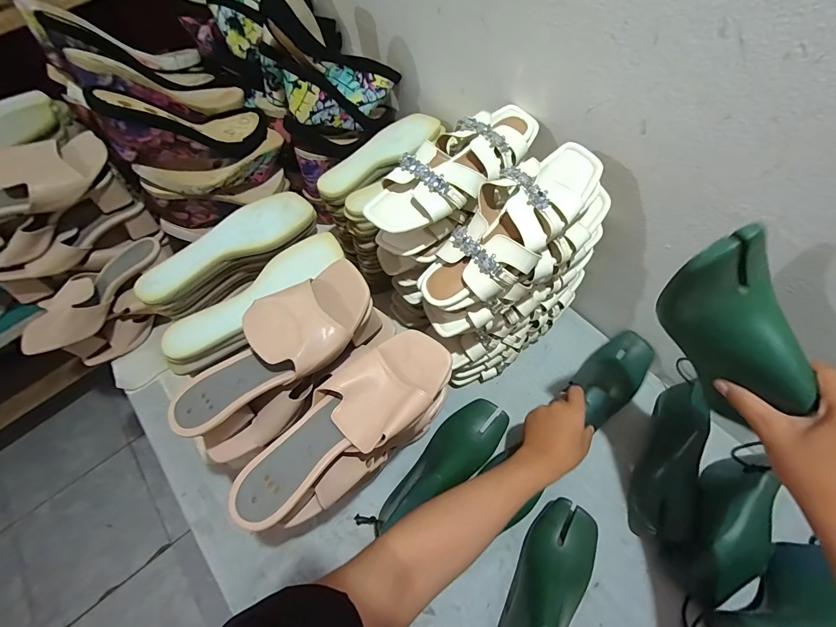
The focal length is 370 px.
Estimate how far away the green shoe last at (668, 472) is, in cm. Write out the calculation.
Opposite edges: (687, 380), (659, 541)
Actual size ≈ 22.7 cm
Size in pixels = sqrt((687 - 659)^2 + (541 - 380)^2) = 163 px
Distance from the camera = focal length * actual size / size in pixels = 370 * 22.7 / 163 = 51.5 cm
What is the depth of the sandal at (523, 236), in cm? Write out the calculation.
Opposite edges: (595, 155), (441, 309)
Actual size ≈ 25.4 cm
Size in pixels = sqrt((595 - 441)^2 + (309 - 155)^2) = 218 px
Distance from the camera = focal length * actual size / size in pixels = 370 * 25.4 / 218 = 43.1 cm
